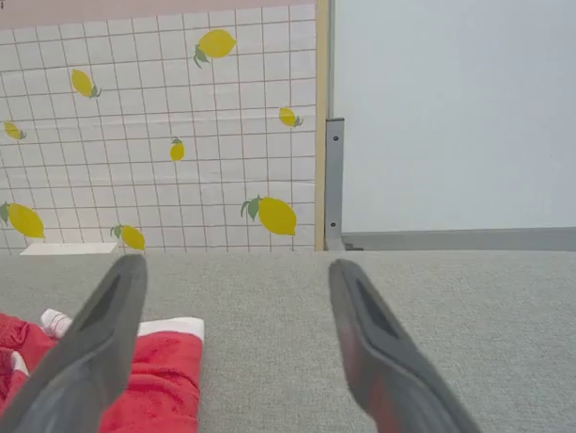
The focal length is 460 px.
2 m — is point x=93, y=125 closer than that to the camera? yes
What's the depth to point x=94, y=201? (in meters) Leave out the unit. 0.98
Camera-to-point x=27, y=240 range? (in meters) Leave out the unit. 1.03
Which of the two, point x=546, y=166 or point x=206, y=107, is further from the camera? point x=546, y=166
Checking: how far is point x=425, y=152 from my camera right now? (in meters) Leave out the unit. 1.09
Guess how far point x=518, y=178 is from the lens. (in meters) Leave out the unit. 1.12
What's the length of the vector from point x=94, y=201 to point x=546, y=166? (in meters) Leave out the unit. 1.00
I'd like to know the distance between point x=518, y=178 and point x=27, y=240. (in meters) Leave out the unit. 1.13
